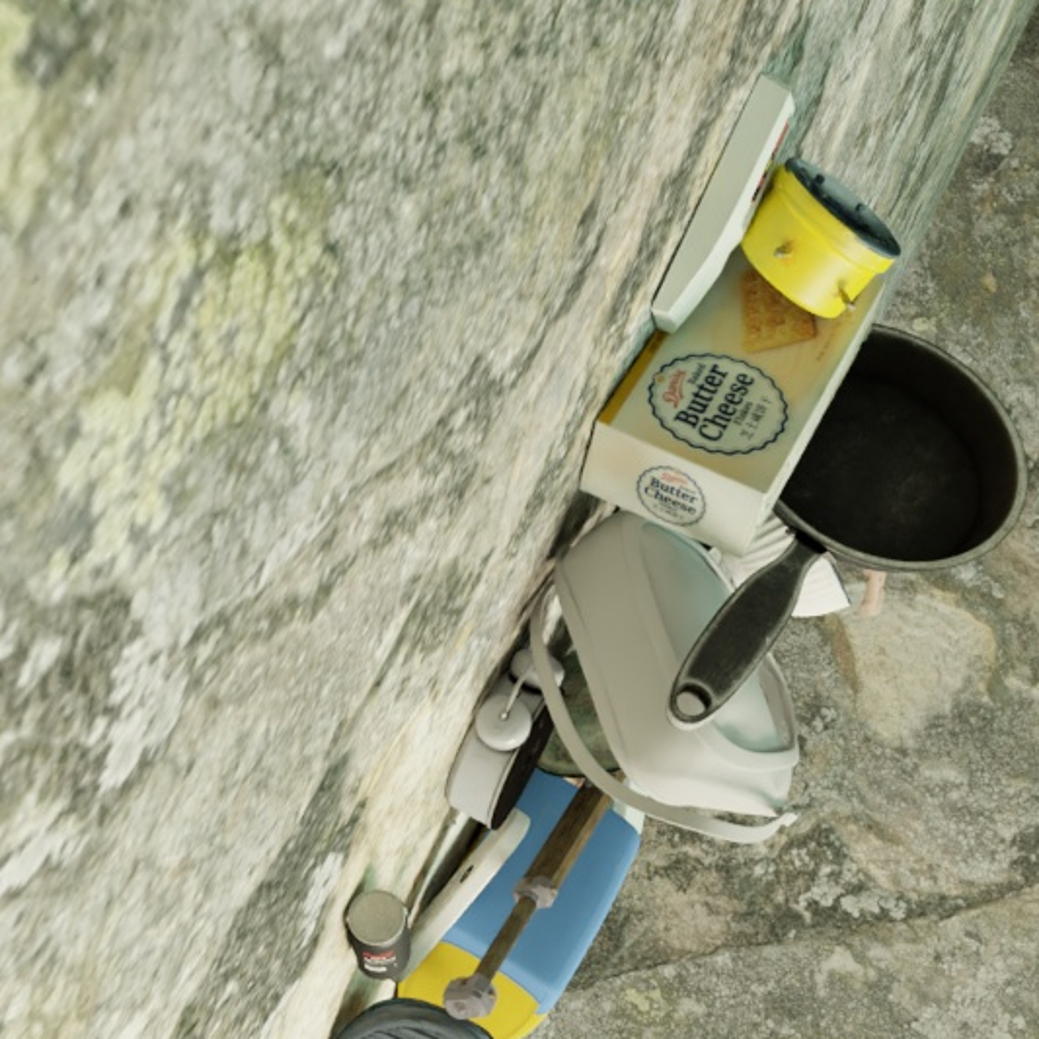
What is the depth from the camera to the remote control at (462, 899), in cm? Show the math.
Opposite edges: (526, 813), (402, 967)
Physical span across the line of sight ≈ 12.3 cm
Span in pixels = √((526 − 402)² + (967 − 813)²) = 198 px
Focal length ≈ 1790 px
Distance from the camera = focal length × physical span ÷ span in pixels = 1790 × 12.3 ÷ 198 = 111.2 cm
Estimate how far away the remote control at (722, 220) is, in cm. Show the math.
Opposite edges: (784, 85), (665, 332)
Physical span across the line of sight ≈ 15.0 cm
Span in pixels = √((784 − 665)² + (332 − 85)²) = 274 px
Distance from the camera = focal length × physical span ÷ span in pixels = 1790 × 15.0 ÷ 274 = 98.0 cm
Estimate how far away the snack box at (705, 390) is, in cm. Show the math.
Opposite edges: (885, 277), (735, 554)
Physical span across the line of sight ≈ 18.2 cm
Span in pixels = √((885 − 735)² + (554 − 277)²) = 315 px
Distance from the camera = focal length × physical span ÷ span in pixels = 1790 × 18.2 ÷ 315 = 103.4 cm
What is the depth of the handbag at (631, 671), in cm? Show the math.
Opposite edges: (576, 539), (769, 837)
Physical span across the line of sight ≈ 21.4 cm
Span in pixels = √((769 − 576)² + (837 − 539)²) = 355 px
Distance from the camera = focal length × physical span ÷ span in pixels = 1790 × 21.4 ÷ 355 = 107.9 cm
